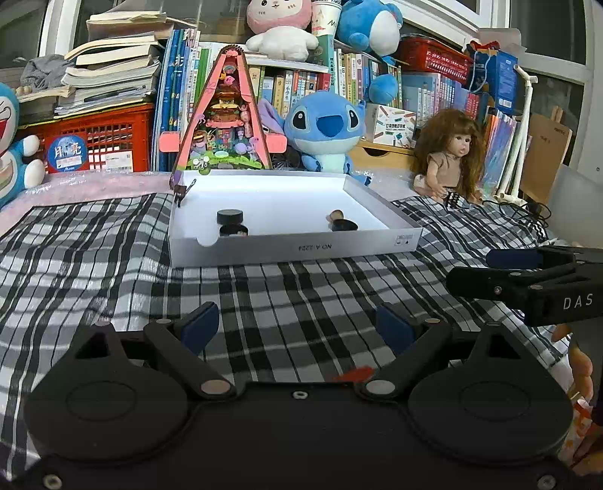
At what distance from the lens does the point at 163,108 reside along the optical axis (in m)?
0.46

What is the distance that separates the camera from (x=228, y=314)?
21.7 centimetres

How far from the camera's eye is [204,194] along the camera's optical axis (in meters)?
0.41

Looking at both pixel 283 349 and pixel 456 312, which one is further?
pixel 456 312

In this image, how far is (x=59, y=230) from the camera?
0.27 m

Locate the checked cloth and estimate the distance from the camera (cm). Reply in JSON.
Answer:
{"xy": [302, 294], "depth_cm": 25.2}

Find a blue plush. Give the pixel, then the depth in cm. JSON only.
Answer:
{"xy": [324, 127], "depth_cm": 46.0}

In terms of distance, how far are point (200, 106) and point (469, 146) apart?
0.58 meters

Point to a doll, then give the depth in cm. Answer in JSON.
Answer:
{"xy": [448, 155], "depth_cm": 57.9}

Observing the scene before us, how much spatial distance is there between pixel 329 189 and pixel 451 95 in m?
0.51

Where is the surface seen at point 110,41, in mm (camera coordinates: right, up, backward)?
(-340, 352, -323)

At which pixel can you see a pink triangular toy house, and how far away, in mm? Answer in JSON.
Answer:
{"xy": [226, 121], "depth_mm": 429}

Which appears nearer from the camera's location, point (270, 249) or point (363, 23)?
point (270, 249)

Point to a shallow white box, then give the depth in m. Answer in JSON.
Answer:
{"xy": [294, 246], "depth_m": 0.285}

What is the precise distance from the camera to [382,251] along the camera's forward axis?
12.99 inches

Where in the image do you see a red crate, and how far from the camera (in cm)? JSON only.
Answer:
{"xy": [94, 139], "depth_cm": 41.8}

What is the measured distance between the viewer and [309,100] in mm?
463

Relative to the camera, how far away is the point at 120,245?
258 mm

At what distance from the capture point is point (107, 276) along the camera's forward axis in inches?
8.85

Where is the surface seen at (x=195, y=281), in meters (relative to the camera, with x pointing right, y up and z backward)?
(-0.095, -0.040, -0.243)

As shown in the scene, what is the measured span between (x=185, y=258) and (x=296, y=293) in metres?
0.11

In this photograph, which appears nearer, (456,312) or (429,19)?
(456,312)

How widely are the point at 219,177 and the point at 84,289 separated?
0.951ft
